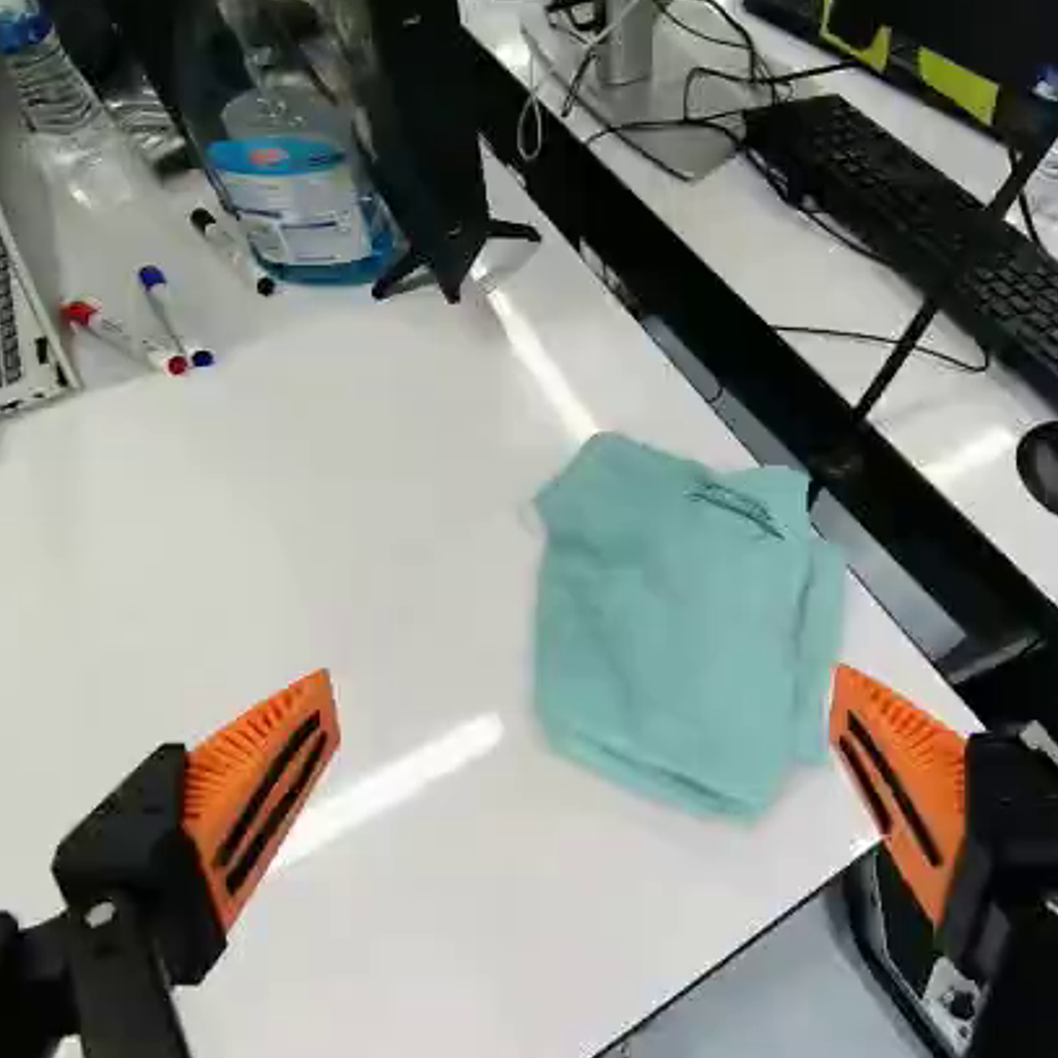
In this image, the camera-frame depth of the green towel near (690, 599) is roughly 36.3 cm.
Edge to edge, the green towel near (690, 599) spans 17.9 cm.
